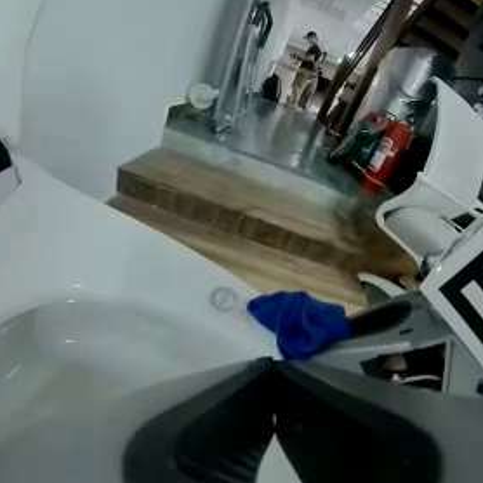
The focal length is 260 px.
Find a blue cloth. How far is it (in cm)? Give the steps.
Location: (304, 324)
Edge pixels: (286, 292), (316, 351)
Span in pixels = √((316 − 286)² + (351 − 292)²) = 66 px
Real span ≈ 5.5 cm
Distance = focal length × real span / span in pixels = 260 × 5.5 / 66 = 21.7 cm
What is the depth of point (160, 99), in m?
1.004
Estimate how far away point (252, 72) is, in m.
1.467
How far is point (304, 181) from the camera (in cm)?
124.9
